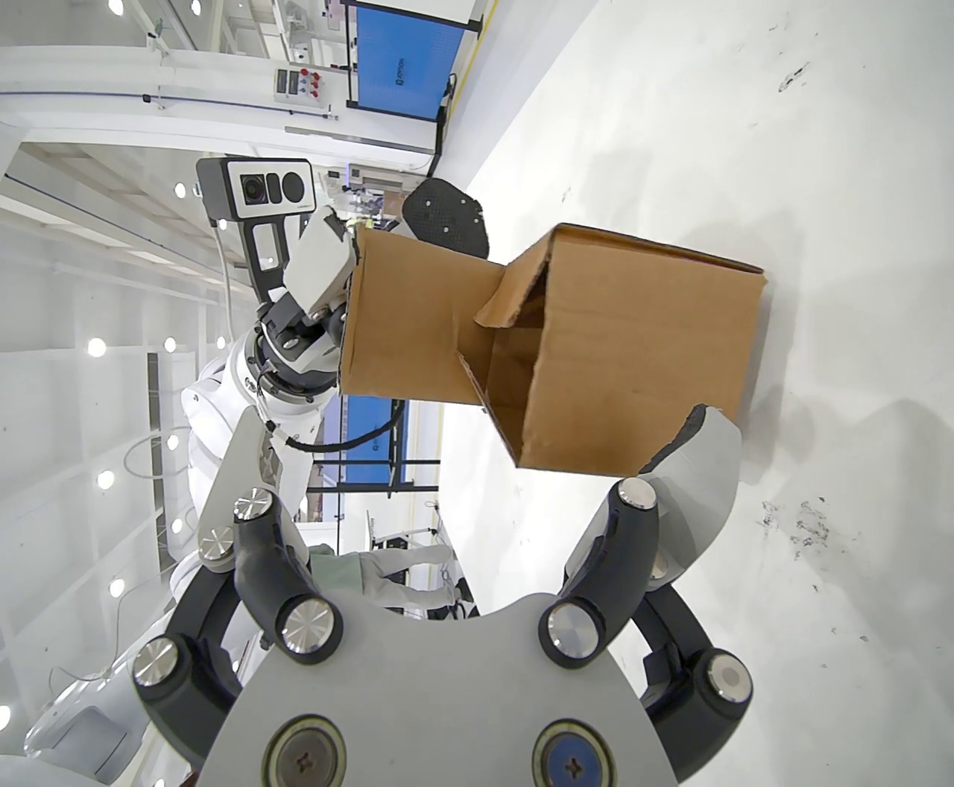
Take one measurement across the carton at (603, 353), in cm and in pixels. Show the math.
Actual size ~ 16.1 cm
Opposite edges: (347, 317), (745, 374)
Size in pixels = sqrt((745 - 347)**2 + (374 - 317)**2) = 402 px
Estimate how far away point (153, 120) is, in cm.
286.4
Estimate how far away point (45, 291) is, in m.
2.989
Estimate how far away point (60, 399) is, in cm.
314.4
